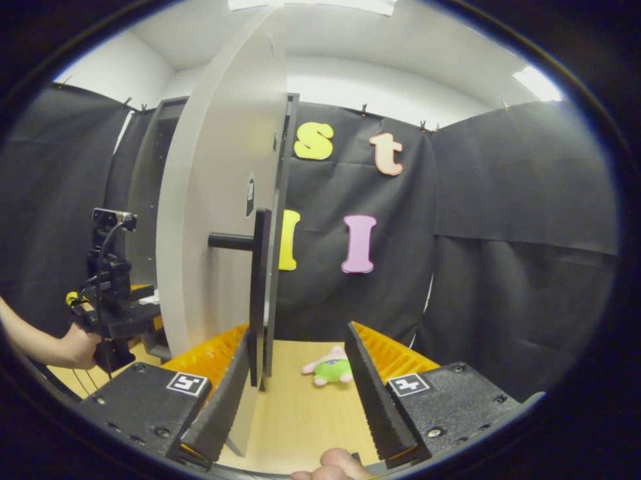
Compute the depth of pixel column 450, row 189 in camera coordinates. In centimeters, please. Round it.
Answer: 89 cm
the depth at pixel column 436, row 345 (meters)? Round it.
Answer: 0.83 m
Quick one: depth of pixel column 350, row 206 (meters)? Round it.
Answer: 0.97 m
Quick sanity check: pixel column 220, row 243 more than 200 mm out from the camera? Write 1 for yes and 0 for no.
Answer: 0
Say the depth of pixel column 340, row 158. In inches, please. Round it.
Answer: 38 in
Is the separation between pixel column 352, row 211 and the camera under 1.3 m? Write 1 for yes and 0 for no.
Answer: 1
